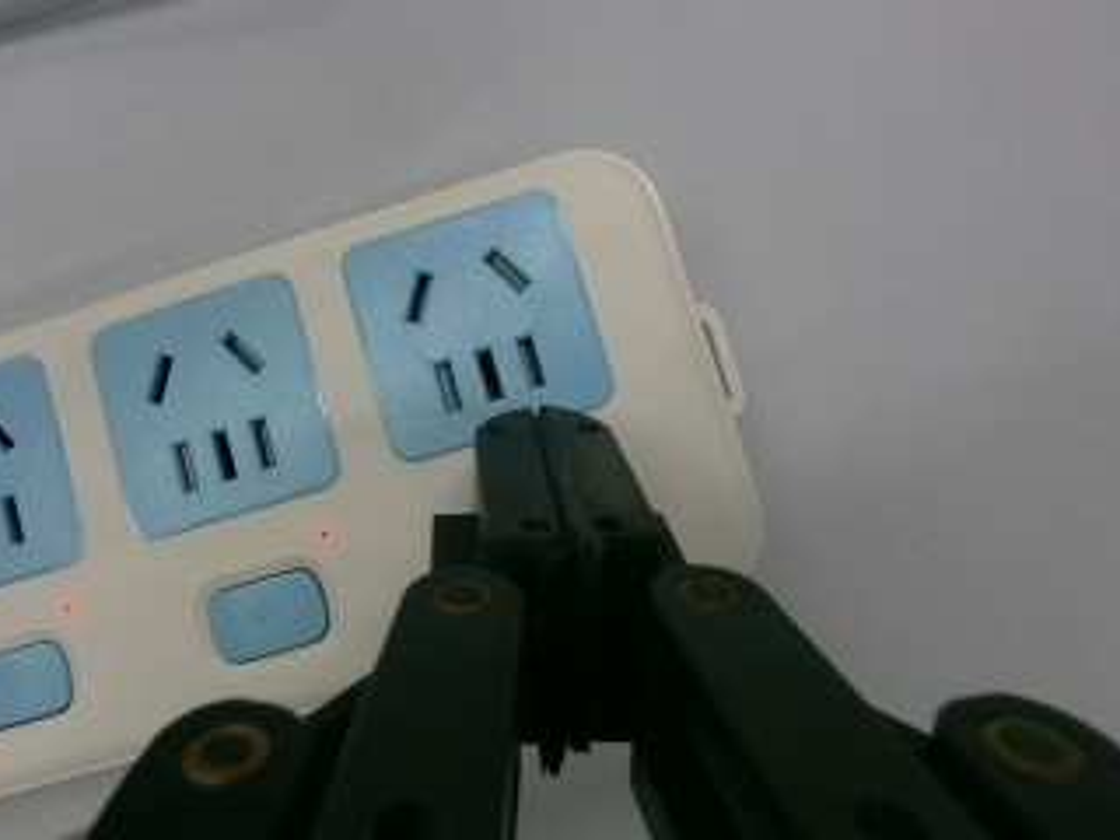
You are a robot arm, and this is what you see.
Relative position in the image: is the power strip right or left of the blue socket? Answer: left
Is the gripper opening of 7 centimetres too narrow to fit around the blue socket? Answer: nope
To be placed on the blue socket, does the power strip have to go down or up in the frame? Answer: up
